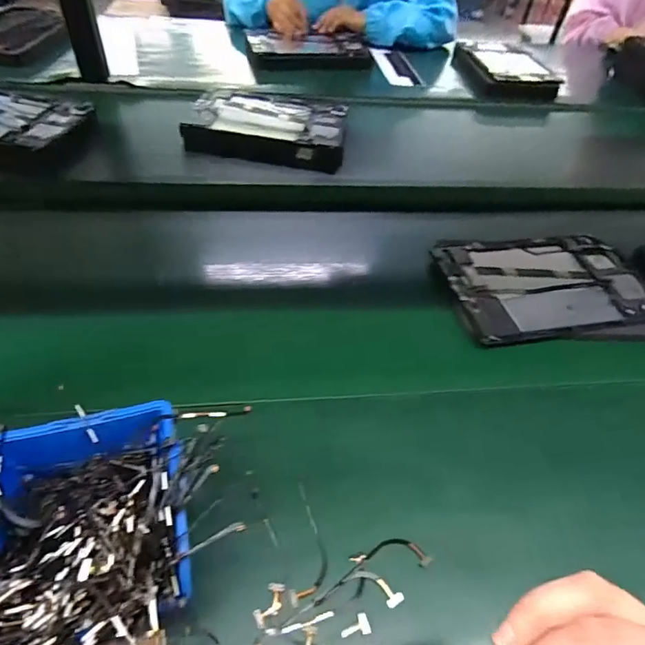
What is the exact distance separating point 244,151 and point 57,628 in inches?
24.23

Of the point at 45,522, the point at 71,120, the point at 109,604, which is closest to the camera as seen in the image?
the point at 109,604

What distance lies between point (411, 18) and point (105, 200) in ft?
2.32

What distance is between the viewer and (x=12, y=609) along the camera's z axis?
0.23m

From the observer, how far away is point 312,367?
526 mm

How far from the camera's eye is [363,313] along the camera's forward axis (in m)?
0.54

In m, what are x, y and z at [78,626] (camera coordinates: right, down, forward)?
(-0.128, 0.159, 0.236)

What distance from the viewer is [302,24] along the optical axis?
892 mm

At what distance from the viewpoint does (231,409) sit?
0.33 meters

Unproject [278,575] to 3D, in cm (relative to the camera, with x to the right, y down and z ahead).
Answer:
(-3.0, 17.0, 30.2)

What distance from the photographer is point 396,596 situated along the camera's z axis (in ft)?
0.98

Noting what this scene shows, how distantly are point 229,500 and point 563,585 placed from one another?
22.4cm

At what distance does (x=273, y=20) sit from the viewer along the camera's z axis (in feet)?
2.92

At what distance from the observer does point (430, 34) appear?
93.0 centimetres

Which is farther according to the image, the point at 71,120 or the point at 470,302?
the point at 71,120

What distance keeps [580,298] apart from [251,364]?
0.37 m

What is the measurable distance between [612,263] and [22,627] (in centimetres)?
64.9

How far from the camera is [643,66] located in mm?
862

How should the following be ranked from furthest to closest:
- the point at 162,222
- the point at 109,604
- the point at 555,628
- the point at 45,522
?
the point at 162,222
the point at 45,522
the point at 109,604
the point at 555,628

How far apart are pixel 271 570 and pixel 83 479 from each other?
0.14 meters

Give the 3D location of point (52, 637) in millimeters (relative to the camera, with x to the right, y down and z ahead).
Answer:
(-138, 160, 229)

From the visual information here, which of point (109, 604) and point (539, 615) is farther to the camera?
point (109, 604)
